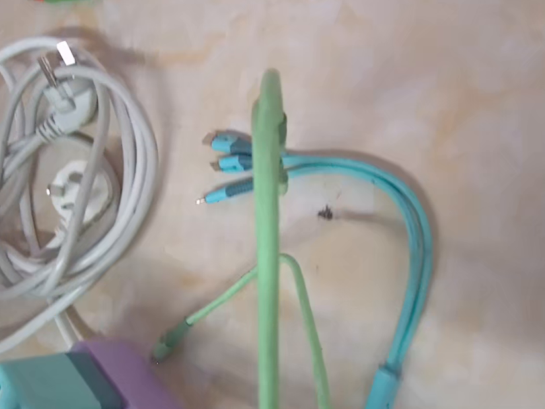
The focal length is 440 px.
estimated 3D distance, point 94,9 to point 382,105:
239 millimetres
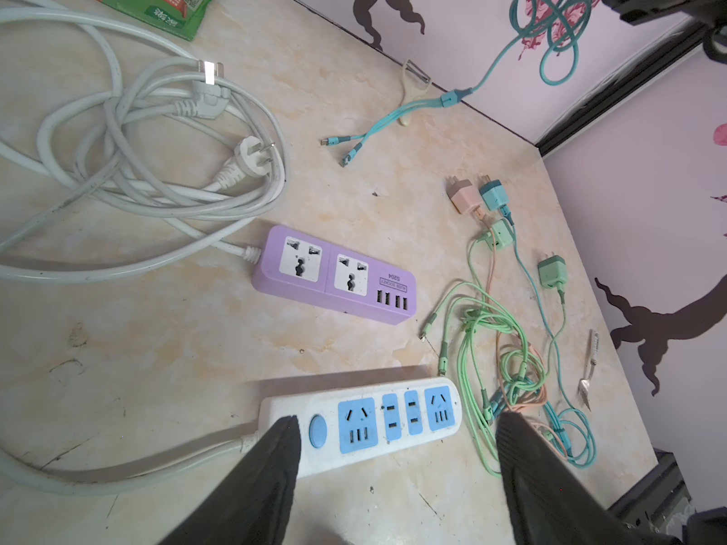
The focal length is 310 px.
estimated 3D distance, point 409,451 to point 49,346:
276 millimetres
